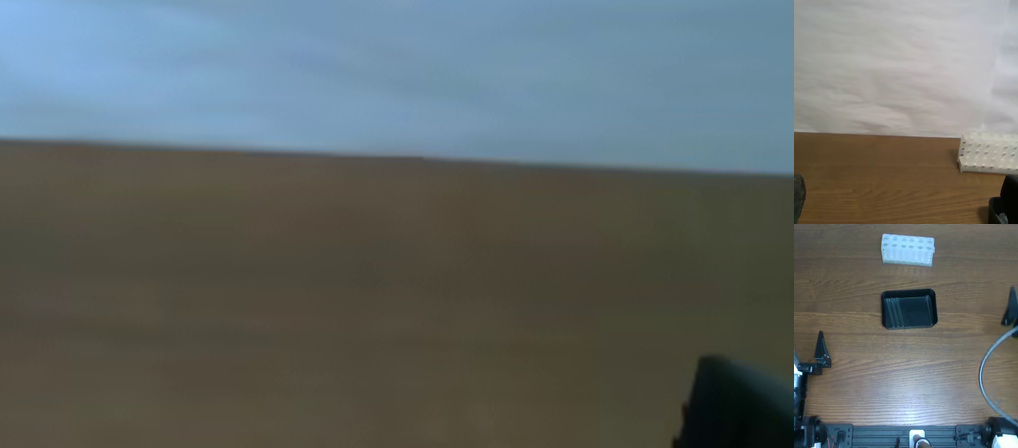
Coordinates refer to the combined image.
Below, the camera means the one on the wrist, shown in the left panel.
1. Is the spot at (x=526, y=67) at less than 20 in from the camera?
no
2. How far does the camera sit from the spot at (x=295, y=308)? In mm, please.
578 mm
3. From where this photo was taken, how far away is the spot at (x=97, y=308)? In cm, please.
54.1 cm
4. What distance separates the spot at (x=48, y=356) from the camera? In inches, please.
20.0 in
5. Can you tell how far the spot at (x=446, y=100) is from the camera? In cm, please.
67.3 cm
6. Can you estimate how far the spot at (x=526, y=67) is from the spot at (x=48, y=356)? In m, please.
0.383 m
